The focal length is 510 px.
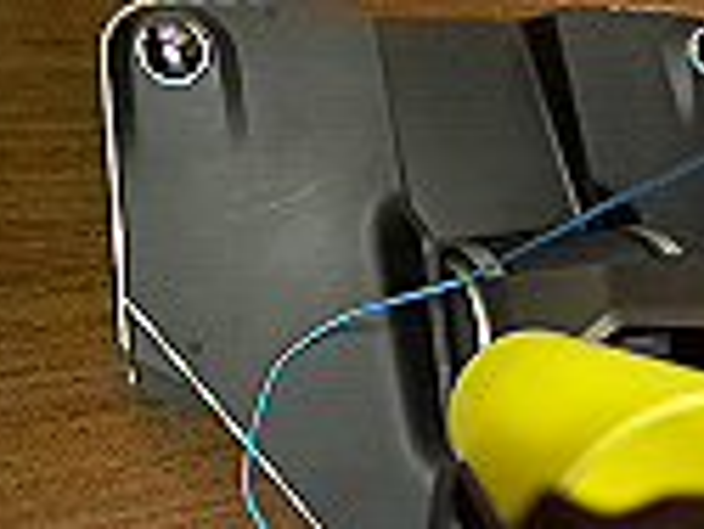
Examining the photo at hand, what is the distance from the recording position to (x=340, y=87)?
0.441 metres

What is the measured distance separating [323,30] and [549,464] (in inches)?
16.52

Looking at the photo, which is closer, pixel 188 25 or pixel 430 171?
pixel 188 25

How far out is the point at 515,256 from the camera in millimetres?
351

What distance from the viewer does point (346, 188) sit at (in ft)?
1.387

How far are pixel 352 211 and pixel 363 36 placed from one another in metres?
0.163

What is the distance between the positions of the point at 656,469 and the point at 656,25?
53.5 centimetres

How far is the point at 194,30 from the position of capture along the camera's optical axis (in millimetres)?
408

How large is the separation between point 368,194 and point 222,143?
0.405 feet

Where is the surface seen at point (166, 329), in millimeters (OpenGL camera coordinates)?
(-134, -47, -379)

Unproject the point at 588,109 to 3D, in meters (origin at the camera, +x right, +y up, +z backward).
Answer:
(0.233, 0.153, -0.490)

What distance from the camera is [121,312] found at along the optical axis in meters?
0.379

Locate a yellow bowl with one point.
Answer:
(644, 430)

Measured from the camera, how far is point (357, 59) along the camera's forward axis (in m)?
0.449

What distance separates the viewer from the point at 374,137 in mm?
437

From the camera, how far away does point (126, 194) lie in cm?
39.4

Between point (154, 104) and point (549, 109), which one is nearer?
point (154, 104)
